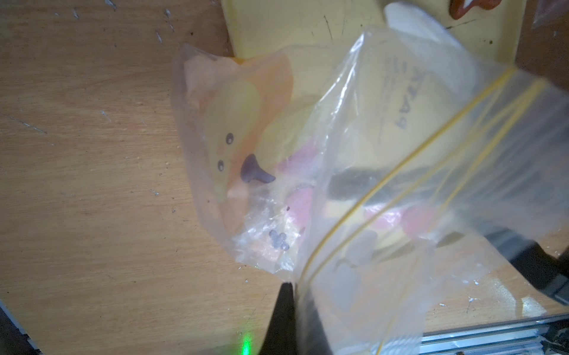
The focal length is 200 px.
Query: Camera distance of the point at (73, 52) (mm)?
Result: approx. 143mm
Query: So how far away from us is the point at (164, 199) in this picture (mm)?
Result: approx. 191mm
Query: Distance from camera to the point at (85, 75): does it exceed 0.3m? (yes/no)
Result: no
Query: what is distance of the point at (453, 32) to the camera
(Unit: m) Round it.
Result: approx. 0.16m
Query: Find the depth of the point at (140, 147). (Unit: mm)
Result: approx. 171mm
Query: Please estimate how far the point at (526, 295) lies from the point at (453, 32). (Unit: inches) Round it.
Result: approx. 16in
